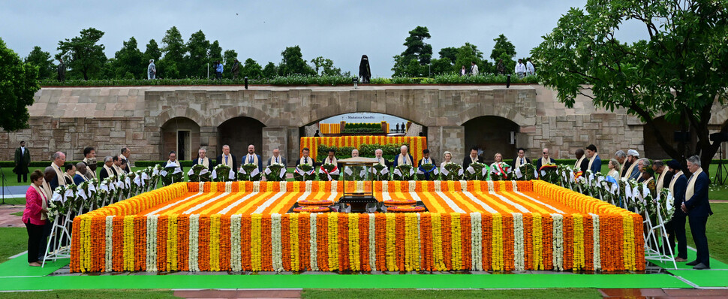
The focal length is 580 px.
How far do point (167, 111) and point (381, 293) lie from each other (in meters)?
21.5

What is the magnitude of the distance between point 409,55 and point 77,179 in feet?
189

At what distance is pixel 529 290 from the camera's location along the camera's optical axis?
6.48 meters

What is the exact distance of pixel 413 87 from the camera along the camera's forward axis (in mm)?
26594

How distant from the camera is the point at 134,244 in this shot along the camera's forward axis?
7.53 meters

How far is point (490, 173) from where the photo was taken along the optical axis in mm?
12984

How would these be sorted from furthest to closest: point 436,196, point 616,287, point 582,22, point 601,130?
point 601,130, point 582,22, point 436,196, point 616,287

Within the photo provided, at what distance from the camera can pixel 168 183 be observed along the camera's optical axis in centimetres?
1270

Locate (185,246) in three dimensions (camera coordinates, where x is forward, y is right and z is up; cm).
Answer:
(755, -233, -127)

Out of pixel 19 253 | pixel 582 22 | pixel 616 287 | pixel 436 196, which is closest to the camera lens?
pixel 616 287

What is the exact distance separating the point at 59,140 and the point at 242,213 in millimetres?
21468

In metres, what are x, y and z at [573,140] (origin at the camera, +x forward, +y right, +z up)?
(25.22, 9.12, 0.41)

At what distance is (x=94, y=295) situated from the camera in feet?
20.7

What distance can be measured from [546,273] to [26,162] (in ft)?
60.6

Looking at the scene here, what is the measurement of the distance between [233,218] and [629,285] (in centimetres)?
493

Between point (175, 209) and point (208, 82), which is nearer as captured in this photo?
point (175, 209)

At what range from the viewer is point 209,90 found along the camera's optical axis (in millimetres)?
25812

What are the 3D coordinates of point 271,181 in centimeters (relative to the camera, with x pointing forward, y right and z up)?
(1303, -208, -72)

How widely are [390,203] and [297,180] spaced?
476 cm

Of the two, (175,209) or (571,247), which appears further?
(175,209)

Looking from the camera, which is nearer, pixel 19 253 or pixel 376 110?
pixel 19 253

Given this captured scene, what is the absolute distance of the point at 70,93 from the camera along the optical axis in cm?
2711

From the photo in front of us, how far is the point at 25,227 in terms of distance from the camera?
35.4 ft
